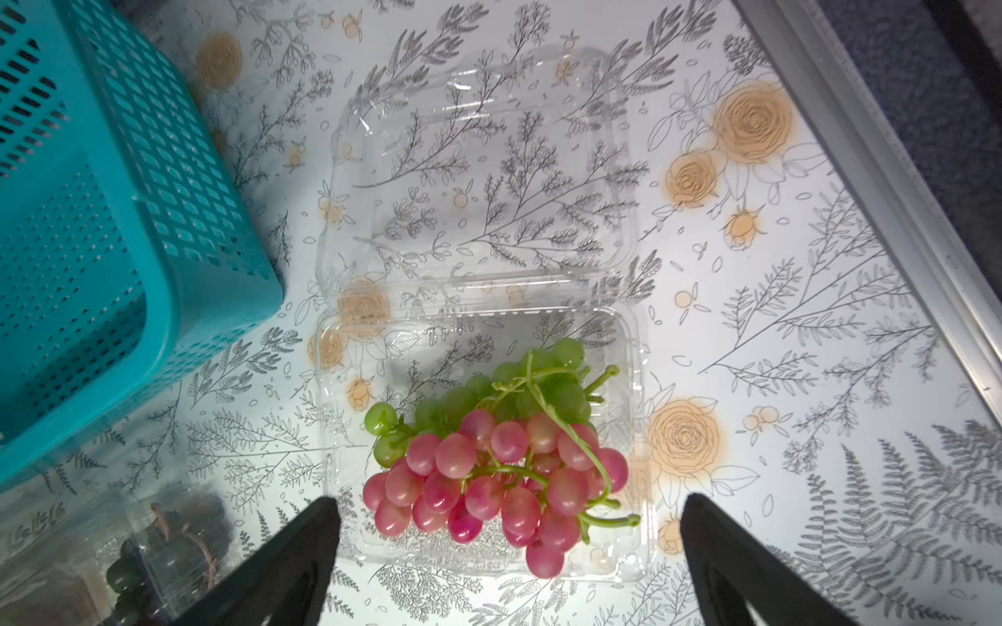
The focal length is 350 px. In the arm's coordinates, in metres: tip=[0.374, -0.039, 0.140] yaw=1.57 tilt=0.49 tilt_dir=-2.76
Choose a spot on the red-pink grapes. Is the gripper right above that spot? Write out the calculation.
Red-pink grapes: pixel (488, 478)
Where the gripper would land: (537, 427)
Offset right in the picture ≈ -0.022 m
Offset up in the picture ≈ -0.023 m
Picture right, in the arm's axes = (cos(yaw), sin(yaw)) = (cos(1.57), sin(1.57)) = (0.001, 1.000)
Picture up, in the arm's axes = (-sin(yaw), cos(yaw)) = (-1.000, 0.001)
Move = offset right · picture right + offset up · picture up = -0.022 · (0.001, 1.000) + (-0.023) · (-1.000, 0.001) = (0.023, -0.022) m
Target = tip + move = (0.374, -0.039) + (0.023, -0.022) = (0.397, -0.061) m
Distance to move = √(0.023² + (-0.022)²) = 0.032 m
Lined up (within 0.02 m)? 0.032 ≥ 0.02, so no
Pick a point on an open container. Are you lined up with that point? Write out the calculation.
Open container: pixel (637, 380)
Where the gripper would land: (537, 427)
Offset right in the picture ≈ 0.054 m
Offset up in the picture ≈ 0.013 m
Picture right, in the arm's axes = (cos(yaw), sin(yaw)) = (cos(1.57), sin(1.57)) = (0.001, 1.000)
Picture up, in the arm's axes = (-sin(yaw), cos(yaw)) = (-1.000, 0.001)
Move = offset right · picture right + offset up · picture up = 0.054 · (0.001, 1.000) + 0.013 · (-1.000, 0.001) = (-0.013, 0.054) m
Target = tip + move = (0.374, -0.039) + (-0.013, 0.054) = (0.361, 0.015) m
Distance to move = √((-0.013)² + 0.054²) = 0.056 m
Lined up (within 0.02 m)? 0.056 ≥ 0.02, so no
